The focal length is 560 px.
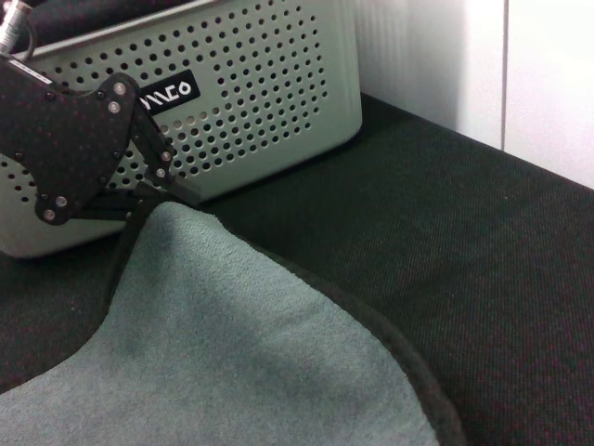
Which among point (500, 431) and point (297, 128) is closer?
point (500, 431)

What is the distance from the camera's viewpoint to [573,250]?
350 millimetres

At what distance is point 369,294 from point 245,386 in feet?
0.32

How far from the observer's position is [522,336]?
30.4 centimetres

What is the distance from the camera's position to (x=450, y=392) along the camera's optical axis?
11.12 inches

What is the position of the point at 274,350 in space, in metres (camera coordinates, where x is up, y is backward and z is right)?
(-0.068, -0.305, -0.016)

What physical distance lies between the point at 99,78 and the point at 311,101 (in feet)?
0.53

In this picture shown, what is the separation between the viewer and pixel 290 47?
0.42 meters

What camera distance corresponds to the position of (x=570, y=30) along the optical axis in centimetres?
39.1

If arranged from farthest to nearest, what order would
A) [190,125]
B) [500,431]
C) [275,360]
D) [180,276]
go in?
[190,125] > [180,276] > [275,360] > [500,431]

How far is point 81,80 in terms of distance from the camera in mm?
376

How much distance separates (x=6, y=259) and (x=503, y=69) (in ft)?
1.41

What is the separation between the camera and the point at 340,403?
276 mm

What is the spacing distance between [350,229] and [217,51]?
0.516 ft

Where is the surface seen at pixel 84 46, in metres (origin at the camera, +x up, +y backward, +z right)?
(0.114, -0.363, -0.140)

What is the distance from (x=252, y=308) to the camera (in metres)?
0.32

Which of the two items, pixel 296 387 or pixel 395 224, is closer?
pixel 296 387

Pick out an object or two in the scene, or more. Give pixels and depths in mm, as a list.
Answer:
- box (260,85): 425 mm
- towel (213,353): 324 mm
- white wall (484,65): 474 mm
